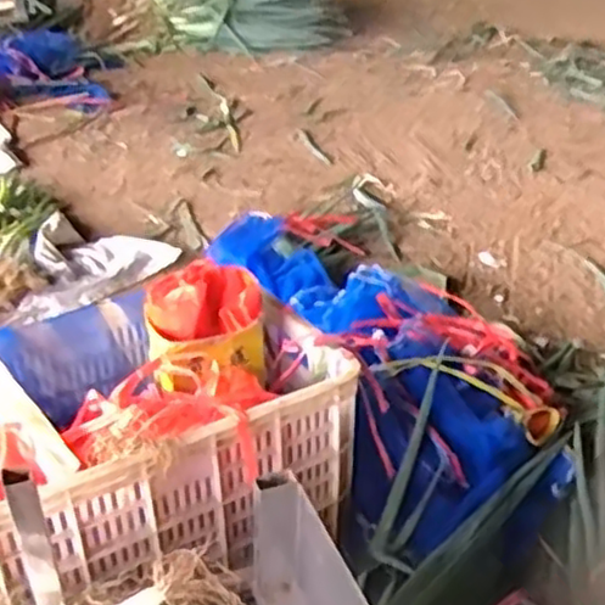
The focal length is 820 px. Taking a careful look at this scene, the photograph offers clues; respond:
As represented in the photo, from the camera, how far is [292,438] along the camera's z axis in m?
1.012

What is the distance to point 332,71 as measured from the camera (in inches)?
108.43

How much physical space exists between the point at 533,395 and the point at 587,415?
11.6 cm

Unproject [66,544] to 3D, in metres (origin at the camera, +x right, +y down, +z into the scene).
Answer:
(-0.261, 0.269, 0.897)

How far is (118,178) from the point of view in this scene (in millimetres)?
2292

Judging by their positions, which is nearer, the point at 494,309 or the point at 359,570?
the point at 359,570

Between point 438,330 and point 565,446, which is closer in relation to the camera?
point 565,446

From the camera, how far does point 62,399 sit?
3.942 feet

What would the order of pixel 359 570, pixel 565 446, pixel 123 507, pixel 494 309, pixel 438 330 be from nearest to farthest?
pixel 123 507, pixel 359 570, pixel 565 446, pixel 438 330, pixel 494 309

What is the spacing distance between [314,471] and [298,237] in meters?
0.998

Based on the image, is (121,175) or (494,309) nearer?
(494,309)

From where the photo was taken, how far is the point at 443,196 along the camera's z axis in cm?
244.8

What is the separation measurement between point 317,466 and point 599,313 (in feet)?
3.247

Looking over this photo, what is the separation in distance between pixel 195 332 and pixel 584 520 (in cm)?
63.7

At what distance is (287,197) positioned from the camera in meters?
2.479

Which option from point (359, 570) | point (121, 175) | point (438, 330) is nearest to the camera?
point (359, 570)

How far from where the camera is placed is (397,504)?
3.743ft

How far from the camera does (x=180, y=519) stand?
0.967 metres

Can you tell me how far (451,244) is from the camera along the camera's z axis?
2134 mm

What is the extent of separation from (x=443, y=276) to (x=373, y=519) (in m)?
0.922

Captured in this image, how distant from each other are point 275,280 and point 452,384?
2.239 ft

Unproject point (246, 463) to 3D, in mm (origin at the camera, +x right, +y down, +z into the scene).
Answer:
(-67, 195, 985)

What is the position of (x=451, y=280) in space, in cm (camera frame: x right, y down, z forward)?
(35.4, -4.8, 195.8)
